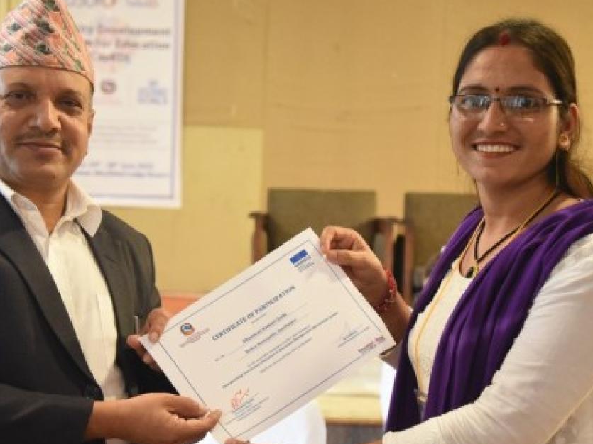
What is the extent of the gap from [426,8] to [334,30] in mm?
711

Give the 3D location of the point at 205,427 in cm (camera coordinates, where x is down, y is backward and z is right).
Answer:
(34, -132, -15)

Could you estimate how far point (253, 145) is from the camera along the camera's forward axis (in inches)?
247

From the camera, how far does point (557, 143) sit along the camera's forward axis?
1311 mm

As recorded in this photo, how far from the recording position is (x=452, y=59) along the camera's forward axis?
6.26 m

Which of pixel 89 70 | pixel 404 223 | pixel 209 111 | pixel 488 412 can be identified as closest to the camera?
pixel 488 412

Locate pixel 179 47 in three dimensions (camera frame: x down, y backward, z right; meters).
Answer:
(-1.32, -6.16, -0.89)

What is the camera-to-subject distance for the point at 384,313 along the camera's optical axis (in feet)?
5.17

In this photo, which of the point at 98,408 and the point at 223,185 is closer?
the point at 98,408

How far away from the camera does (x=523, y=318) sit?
118cm

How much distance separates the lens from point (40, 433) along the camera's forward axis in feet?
3.82

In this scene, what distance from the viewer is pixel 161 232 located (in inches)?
248

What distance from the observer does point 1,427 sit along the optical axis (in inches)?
45.2

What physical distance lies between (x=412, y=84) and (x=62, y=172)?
520 cm

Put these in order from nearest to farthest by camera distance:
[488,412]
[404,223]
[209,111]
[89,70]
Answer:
[488,412] < [89,70] < [404,223] < [209,111]

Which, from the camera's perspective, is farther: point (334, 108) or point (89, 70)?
point (334, 108)

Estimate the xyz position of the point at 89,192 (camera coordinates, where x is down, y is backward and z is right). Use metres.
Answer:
(-0.22, -6.00, -1.53)

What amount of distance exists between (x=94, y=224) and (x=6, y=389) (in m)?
0.35

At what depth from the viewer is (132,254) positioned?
4.92 feet

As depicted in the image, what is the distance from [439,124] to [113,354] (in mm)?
5193

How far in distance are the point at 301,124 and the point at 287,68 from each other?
0.44m

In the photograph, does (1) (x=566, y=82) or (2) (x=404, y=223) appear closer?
(1) (x=566, y=82)

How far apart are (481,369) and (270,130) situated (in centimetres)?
516
